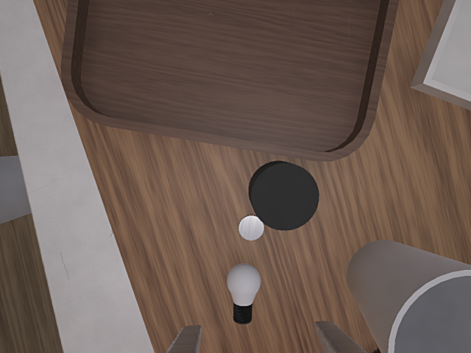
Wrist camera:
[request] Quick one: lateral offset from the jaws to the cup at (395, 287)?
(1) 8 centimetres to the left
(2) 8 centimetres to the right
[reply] 2
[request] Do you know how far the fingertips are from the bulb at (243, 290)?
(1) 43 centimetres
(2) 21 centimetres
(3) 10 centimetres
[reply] 3
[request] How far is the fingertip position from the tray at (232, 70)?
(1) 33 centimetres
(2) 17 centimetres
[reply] 2
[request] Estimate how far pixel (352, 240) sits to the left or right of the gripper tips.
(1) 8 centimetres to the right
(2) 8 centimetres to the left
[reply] 1
